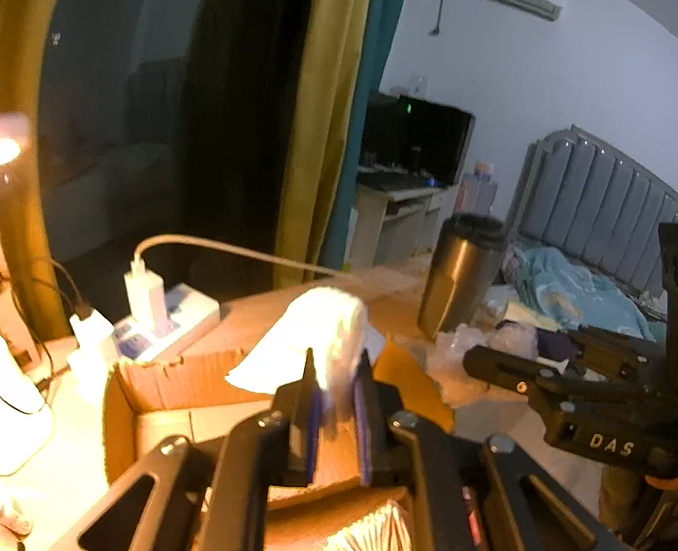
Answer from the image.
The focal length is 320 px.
(1) I'd like the distance from the camera to pixel [147, 174]. Tell me briefly.
Solution: It's 0.595 m away.
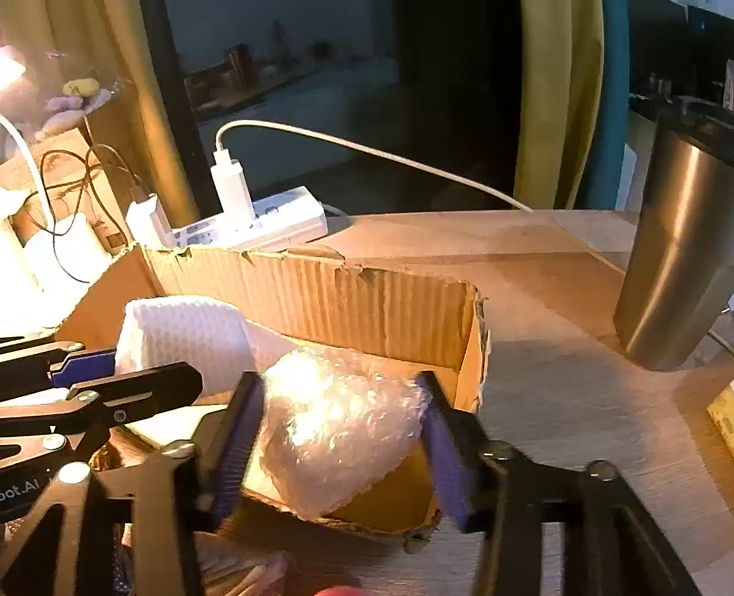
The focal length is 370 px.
(2) I'd like the distance from the camera to pixel [107, 493]. Tell me briefly.
Solution: It's 0.059 m away.
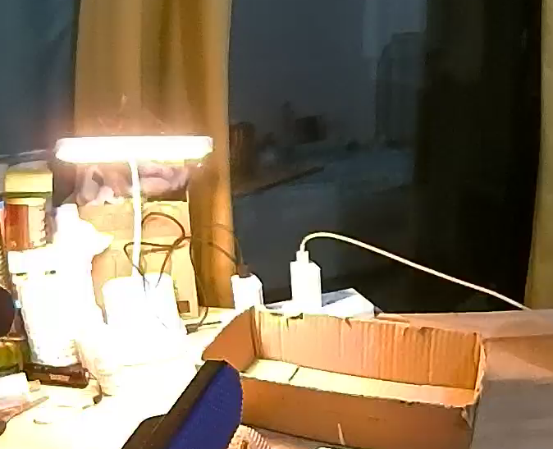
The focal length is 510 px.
(3) I'd like the distance from the camera to pixel [440, 258]. Tell me briefly.
Solution: It's 1.154 m away.
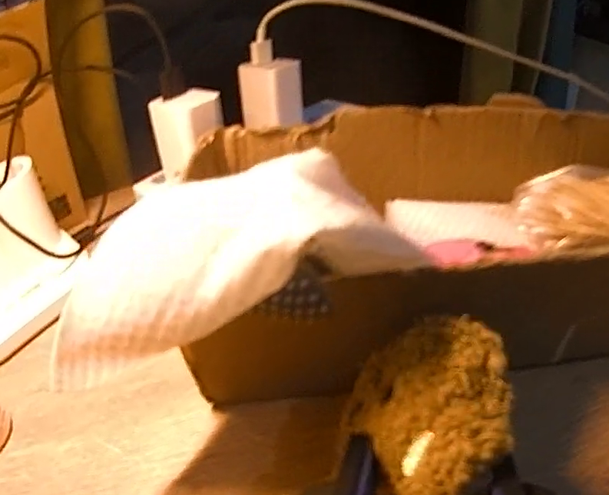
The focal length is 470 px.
(4) I'd like the distance from the camera to pixel [607, 76]. Tell me briefly.
Solution: It's 0.913 m away.
